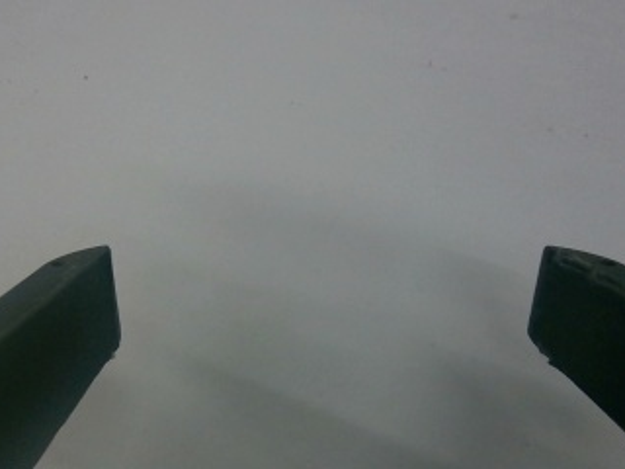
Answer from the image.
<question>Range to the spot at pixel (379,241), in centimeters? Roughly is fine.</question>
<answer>14 centimeters.</answer>
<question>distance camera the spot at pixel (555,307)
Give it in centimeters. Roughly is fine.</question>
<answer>9 centimeters.</answer>
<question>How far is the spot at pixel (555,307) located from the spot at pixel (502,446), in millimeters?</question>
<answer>44 millimeters.</answer>
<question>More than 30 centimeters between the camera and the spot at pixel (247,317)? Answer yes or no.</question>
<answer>No.</answer>
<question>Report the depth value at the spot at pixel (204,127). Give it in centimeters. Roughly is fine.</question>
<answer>16 centimeters.</answer>
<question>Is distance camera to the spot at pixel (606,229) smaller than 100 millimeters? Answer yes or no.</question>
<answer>No.</answer>
